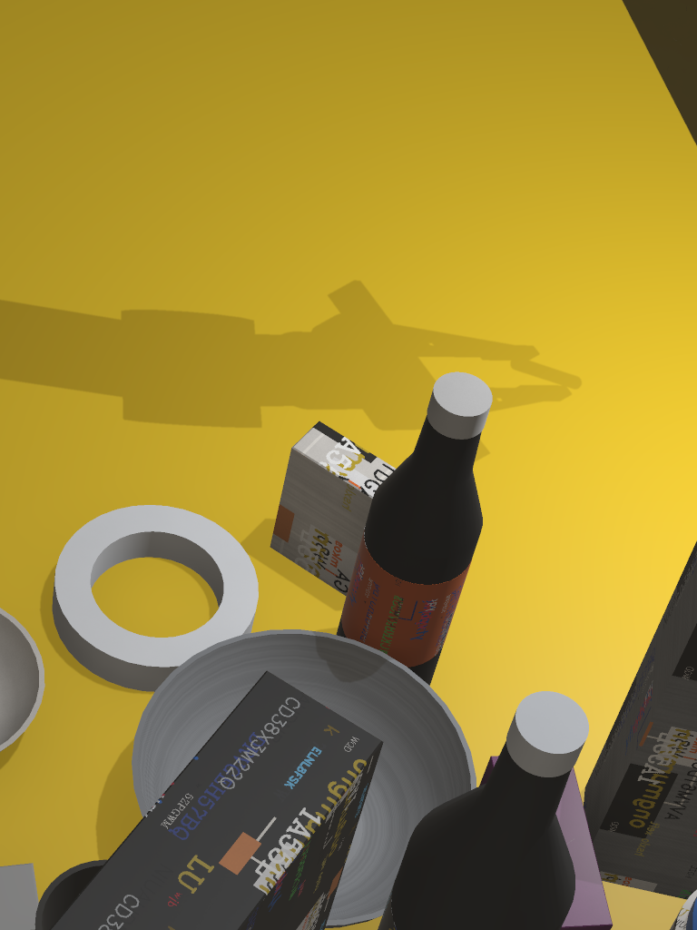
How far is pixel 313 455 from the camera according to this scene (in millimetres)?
1208

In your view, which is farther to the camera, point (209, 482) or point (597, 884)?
point (209, 482)

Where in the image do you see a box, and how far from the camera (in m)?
[327,504], 1.222 m

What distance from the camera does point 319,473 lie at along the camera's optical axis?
1.21 meters

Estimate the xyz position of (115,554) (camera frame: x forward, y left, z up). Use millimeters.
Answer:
(1242, 135, -52)

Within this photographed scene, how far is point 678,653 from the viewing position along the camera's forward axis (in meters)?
1.02

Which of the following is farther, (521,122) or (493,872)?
(521,122)

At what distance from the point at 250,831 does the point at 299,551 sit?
0.47 meters

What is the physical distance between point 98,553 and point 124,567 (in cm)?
3.1

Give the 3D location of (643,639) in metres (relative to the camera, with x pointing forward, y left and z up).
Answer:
(1.278, -0.176, -0.104)

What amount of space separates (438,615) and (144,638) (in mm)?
166

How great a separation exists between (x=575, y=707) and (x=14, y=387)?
22.61 inches

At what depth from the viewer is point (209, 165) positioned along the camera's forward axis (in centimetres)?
149.3

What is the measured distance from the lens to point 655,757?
3.521 ft

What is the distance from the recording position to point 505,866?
35.24 inches

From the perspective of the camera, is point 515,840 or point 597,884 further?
point 597,884

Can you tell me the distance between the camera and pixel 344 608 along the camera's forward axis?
1193 mm

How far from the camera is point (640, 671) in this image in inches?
43.68
